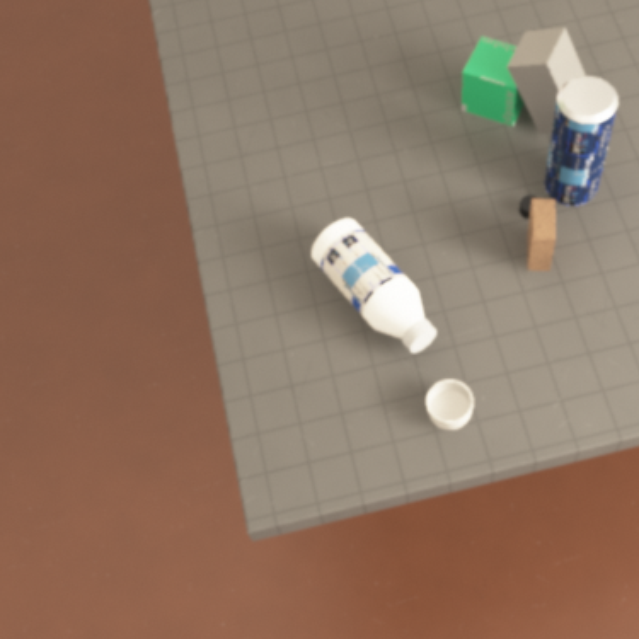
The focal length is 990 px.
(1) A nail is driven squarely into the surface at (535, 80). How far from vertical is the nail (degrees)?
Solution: around 90°
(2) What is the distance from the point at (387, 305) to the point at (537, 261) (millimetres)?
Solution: around 158 mm
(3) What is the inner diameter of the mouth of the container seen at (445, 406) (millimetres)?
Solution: around 39 mm
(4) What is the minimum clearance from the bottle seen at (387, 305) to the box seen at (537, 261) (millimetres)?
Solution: around 112 mm
